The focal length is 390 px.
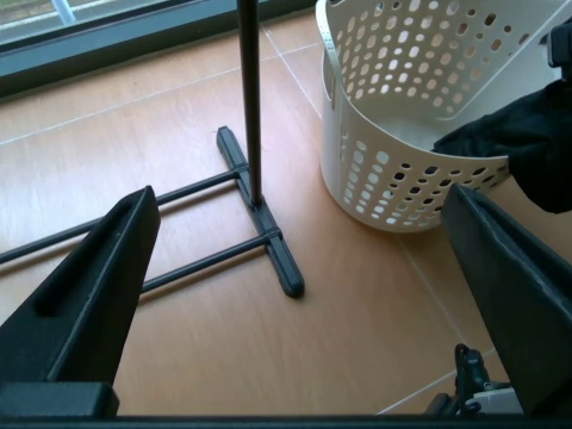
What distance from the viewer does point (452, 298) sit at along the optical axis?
749mm

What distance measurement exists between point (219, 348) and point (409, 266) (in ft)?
1.29

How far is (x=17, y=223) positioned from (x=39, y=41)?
0.45m

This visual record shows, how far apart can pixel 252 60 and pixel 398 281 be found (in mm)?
506

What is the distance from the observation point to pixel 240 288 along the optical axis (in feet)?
2.39

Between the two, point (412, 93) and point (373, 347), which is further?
point (412, 93)

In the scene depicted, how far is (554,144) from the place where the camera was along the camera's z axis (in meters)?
0.51

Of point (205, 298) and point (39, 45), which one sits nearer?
point (205, 298)

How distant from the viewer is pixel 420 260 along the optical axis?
0.78 meters

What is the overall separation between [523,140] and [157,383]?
681mm

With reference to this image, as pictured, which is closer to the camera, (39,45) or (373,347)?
(373,347)

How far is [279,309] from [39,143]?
63.9 cm

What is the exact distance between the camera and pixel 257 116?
0.54m

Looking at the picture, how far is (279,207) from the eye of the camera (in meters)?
0.81

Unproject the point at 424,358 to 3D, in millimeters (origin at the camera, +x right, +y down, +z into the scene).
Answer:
(246, 255, 694)

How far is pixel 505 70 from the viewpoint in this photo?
72.4cm

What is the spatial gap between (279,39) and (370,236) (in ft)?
1.90

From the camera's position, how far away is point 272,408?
0.62m

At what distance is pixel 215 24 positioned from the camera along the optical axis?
966mm

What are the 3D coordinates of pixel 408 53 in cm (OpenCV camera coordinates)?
(24.8, -32.8, 79.2)

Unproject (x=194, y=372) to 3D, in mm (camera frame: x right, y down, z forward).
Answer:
(-155, 269, 655)
